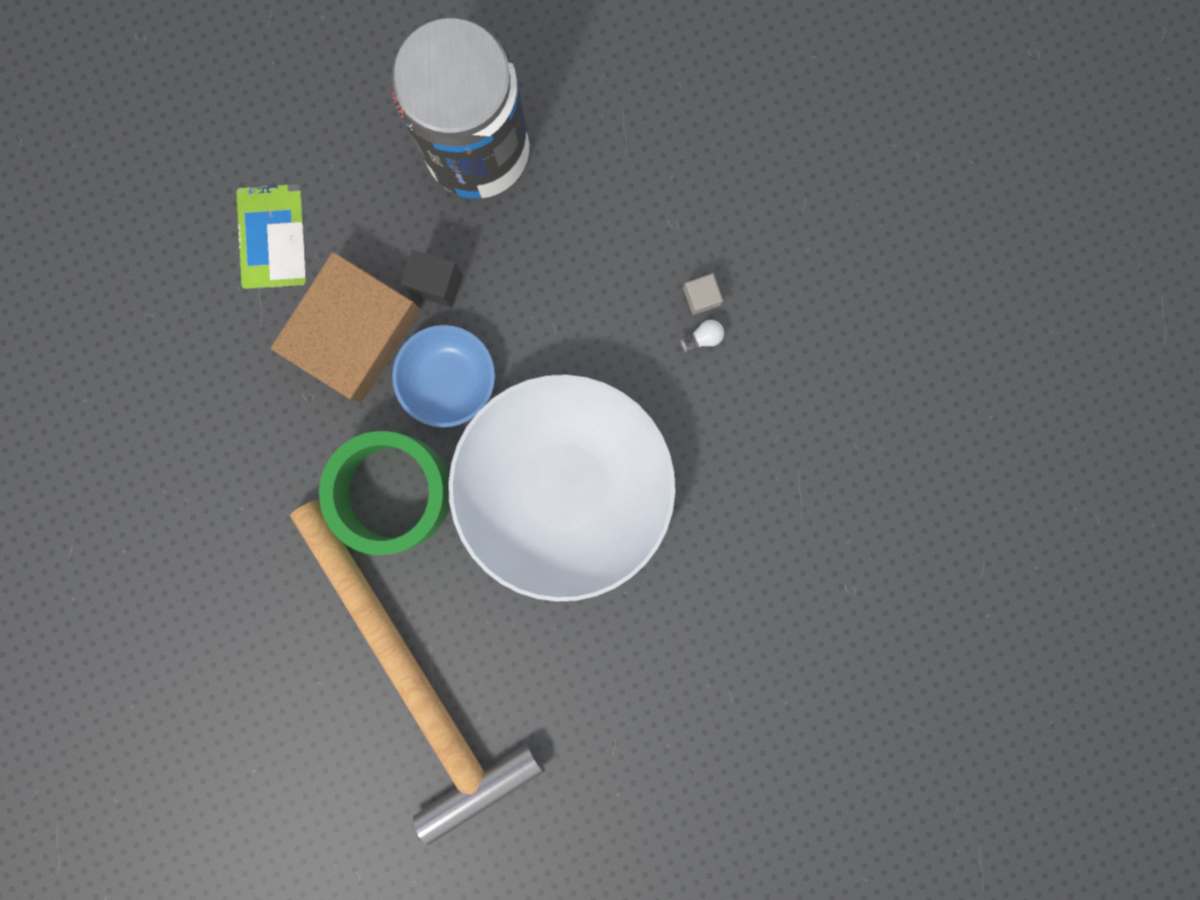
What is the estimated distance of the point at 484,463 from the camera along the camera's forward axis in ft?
2.607

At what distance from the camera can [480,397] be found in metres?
0.801

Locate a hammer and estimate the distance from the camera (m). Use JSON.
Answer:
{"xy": [416, 693], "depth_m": 0.780}

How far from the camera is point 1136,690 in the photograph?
31.68 inches

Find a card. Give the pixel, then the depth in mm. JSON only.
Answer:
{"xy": [271, 236], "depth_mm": 819}

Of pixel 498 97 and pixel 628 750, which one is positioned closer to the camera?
pixel 498 97

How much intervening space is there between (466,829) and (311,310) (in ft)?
1.459

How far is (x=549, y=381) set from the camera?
77.1cm

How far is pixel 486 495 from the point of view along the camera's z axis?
79.7 centimetres

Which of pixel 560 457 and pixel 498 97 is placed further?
pixel 560 457

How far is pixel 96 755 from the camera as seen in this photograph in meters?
0.803

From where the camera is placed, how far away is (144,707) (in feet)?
2.639

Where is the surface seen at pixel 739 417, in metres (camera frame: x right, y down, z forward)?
(0.118, -0.027, 0.814)

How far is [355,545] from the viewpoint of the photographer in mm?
762

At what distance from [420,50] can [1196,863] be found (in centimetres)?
88.5

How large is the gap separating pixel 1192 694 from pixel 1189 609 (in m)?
0.070

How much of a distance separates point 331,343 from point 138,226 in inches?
8.20

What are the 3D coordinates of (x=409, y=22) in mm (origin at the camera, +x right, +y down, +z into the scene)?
(-163, -366, 827)
